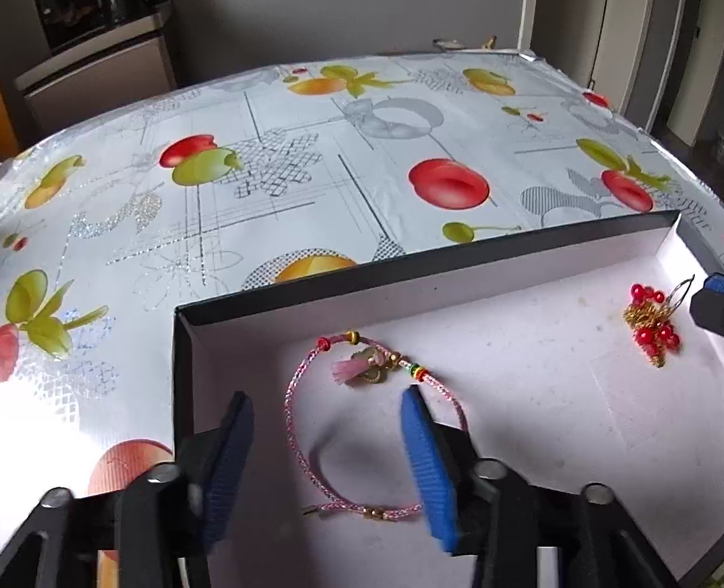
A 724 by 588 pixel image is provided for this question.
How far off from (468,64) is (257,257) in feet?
1.31

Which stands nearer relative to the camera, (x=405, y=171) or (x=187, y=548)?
(x=187, y=548)

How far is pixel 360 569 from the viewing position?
11.1cm

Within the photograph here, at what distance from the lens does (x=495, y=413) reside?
149 mm

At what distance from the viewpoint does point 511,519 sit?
0.06 metres

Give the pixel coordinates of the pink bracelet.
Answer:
[360,392]

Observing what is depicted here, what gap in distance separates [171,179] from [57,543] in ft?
0.89

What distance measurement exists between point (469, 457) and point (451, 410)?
66 millimetres

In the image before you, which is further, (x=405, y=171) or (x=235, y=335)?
(x=405, y=171)

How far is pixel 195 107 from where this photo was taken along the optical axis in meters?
0.34

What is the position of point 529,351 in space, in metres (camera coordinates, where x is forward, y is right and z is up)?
(0.166, 0.079, -0.026)

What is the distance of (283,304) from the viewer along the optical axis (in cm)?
14.8

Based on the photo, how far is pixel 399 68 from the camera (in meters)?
0.39

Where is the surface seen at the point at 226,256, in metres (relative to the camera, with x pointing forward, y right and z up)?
(0.208, -0.077, 0.022)

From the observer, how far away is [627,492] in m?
0.12

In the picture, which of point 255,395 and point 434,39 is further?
point 434,39

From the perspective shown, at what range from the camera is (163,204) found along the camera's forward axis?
24.1 cm

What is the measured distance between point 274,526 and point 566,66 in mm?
2443
